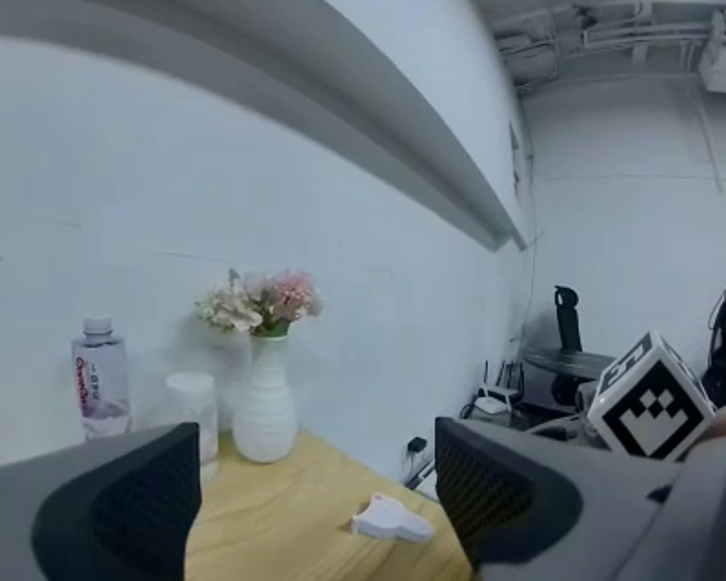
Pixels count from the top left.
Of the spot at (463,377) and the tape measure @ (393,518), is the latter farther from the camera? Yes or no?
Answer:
No
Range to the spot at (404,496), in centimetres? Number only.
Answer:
33.7
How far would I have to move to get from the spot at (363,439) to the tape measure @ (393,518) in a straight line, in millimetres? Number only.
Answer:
517
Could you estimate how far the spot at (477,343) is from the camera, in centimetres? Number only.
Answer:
173.1
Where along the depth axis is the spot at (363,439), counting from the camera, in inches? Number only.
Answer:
30.0
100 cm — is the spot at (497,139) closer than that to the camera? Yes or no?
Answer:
No
